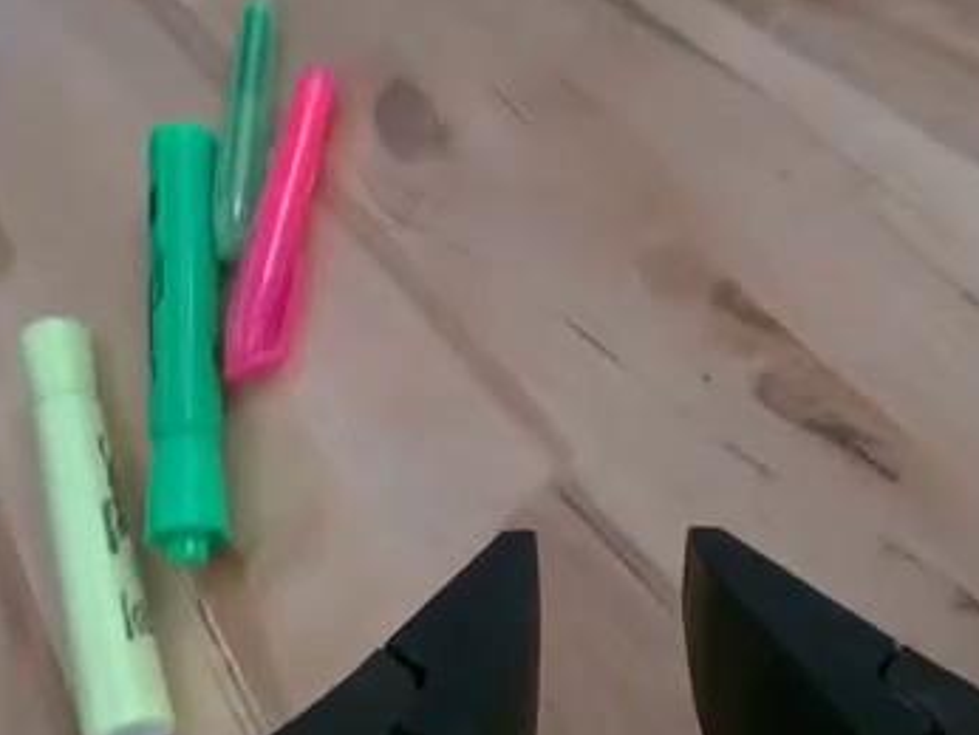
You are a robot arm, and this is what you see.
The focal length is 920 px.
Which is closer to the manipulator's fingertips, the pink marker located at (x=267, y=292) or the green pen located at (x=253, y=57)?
pink marker
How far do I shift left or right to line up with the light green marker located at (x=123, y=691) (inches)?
left by 3.8
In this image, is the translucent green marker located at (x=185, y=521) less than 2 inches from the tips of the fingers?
Nope.
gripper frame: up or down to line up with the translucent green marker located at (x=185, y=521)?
down
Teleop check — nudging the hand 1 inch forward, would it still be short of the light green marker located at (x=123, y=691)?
Yep.
